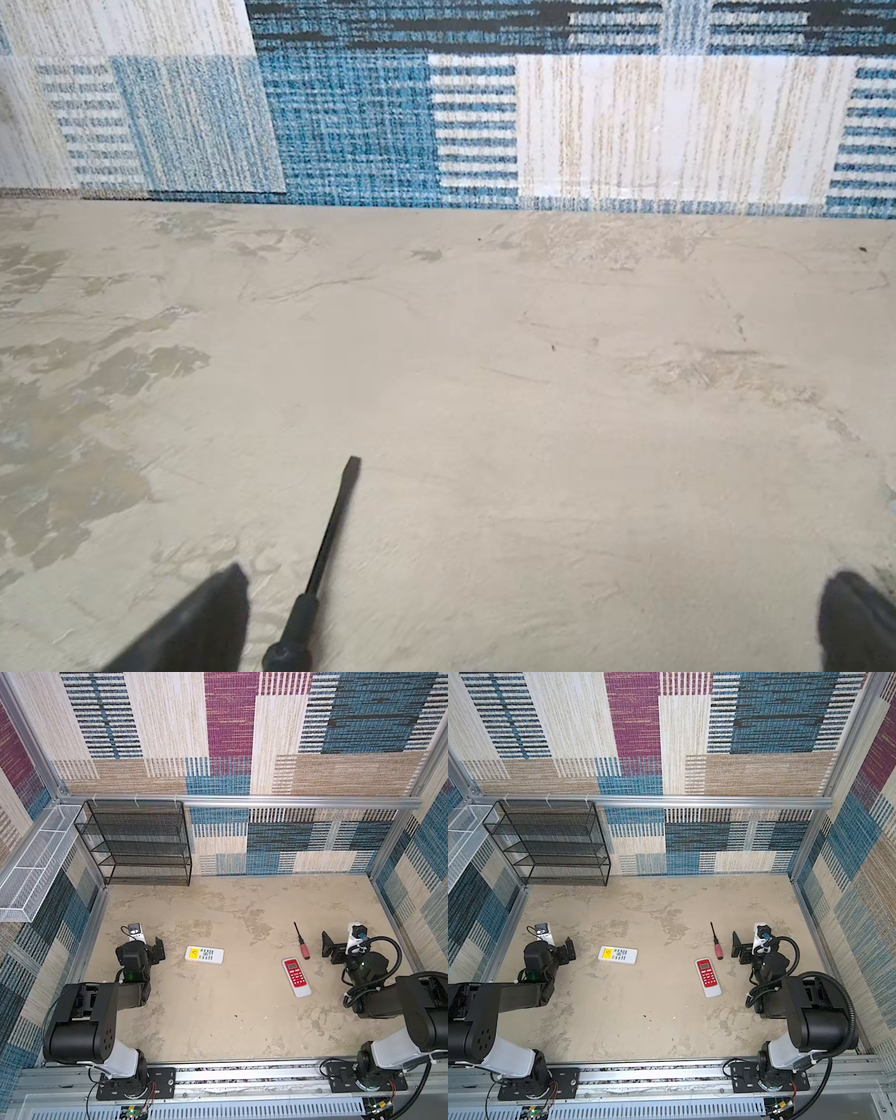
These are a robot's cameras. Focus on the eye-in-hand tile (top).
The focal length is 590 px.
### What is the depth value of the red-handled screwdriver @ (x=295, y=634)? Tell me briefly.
20 cm from the camera.

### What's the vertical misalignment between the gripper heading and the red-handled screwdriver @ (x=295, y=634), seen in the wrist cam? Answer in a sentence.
I'd say 11 cm down.

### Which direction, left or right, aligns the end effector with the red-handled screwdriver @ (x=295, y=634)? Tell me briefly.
Hmm, left.

